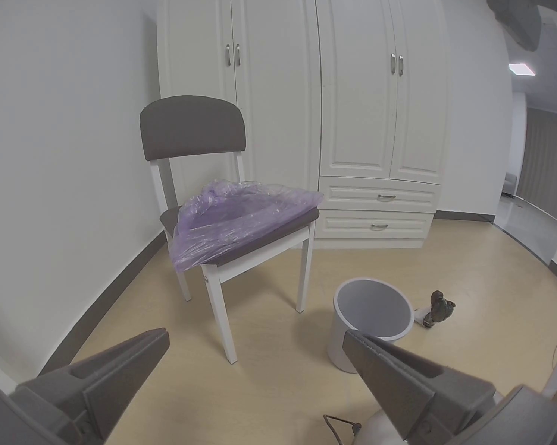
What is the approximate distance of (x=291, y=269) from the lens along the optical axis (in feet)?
3.300

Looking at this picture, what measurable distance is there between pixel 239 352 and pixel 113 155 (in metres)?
1.054

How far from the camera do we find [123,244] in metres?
0.797

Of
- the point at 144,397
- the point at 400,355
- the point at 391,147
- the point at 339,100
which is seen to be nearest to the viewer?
the point at 400,355

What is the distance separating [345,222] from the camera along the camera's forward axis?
1103 millimetres

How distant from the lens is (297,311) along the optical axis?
0.735 m

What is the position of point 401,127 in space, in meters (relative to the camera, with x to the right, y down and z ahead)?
(0.652, -0.501, 0.880)

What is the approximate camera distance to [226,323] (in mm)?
444

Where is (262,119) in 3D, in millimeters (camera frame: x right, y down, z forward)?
(-65, -496, 870)

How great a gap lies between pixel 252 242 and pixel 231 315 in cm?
47.5

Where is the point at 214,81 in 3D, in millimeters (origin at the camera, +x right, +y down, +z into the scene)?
(-285, -683, 781)

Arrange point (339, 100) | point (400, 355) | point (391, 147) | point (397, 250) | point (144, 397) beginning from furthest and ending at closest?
point (397, 250), point (391, 147), point (339, 100), point (144, 397), point (400, 355)

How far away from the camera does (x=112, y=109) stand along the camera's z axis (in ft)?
2.199

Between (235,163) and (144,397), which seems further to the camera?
(235,163)

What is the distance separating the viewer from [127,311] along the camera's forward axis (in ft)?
2.122

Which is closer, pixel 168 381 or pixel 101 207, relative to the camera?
pixel 168 381

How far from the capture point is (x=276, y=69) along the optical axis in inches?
30.38

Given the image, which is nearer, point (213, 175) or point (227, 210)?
point (227, 210)

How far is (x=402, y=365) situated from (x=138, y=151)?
1302mm

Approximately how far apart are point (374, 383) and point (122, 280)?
43.34 inches

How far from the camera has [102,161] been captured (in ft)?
2.149

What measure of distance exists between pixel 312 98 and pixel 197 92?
0.552m

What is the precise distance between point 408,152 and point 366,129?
27.8 cm
